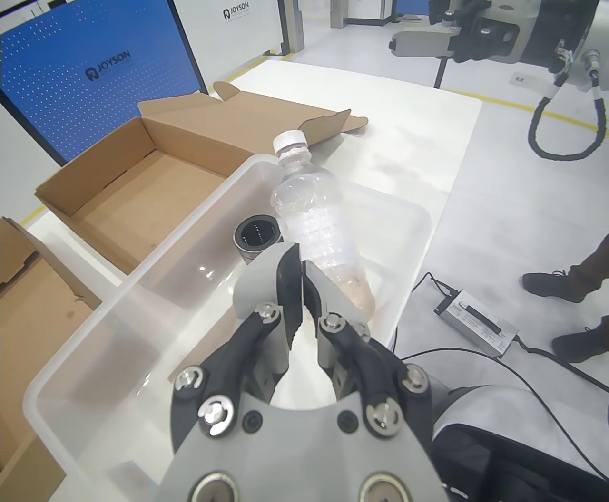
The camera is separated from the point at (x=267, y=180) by 27.5 centimeters.
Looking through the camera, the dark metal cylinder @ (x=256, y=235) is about 24.6 centimeters away.
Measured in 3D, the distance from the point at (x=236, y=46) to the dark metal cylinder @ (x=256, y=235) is 306.6 centimeters.
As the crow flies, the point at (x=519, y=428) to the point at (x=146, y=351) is 77.2 centimeters.
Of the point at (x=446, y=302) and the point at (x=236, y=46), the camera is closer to the point at (x=446, y=302).
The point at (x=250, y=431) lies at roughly 5.8 centimeters from the camera.
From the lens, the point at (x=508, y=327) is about 81.8 centimeters away.
